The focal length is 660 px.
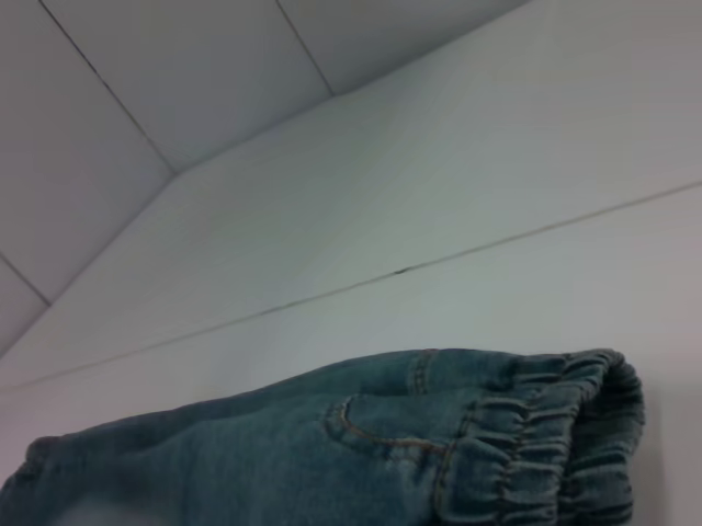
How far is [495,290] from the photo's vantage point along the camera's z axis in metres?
0.433

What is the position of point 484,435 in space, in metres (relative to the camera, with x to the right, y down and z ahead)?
(0.051, 0.069, 0.269)

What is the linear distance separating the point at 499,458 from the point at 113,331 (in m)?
0.633

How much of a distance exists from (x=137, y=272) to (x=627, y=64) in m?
0.667

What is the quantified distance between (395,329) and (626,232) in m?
0.161

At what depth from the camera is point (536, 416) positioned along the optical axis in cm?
26.4

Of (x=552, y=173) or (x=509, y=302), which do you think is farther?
(x=552, y=173)

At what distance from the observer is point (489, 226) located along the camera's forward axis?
0.503 meters

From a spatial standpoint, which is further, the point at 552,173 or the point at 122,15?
the point at 122,15

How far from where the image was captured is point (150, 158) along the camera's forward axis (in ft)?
4.141

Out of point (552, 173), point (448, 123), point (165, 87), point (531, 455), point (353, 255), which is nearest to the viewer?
point (531, 455)

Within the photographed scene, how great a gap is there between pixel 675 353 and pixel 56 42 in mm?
1142

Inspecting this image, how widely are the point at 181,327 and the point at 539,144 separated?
0.391 m

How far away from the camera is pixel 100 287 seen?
38.28 inches

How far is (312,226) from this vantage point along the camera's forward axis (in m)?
0.709

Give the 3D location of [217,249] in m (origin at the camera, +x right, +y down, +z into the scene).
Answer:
(-0.173, -0.019, 0.823)

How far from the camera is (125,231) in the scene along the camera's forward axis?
116.9cm

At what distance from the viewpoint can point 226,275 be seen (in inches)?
28.77

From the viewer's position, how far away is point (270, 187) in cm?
90.8

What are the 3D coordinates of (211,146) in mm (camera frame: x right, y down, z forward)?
(-271, -220, 1235)

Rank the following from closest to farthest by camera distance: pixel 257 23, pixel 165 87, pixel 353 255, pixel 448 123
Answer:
1. pixel 353 255
2. pixel 448 123
3. pixel 257 23
4. pixel 165 87

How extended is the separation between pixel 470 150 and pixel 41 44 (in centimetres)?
83.7
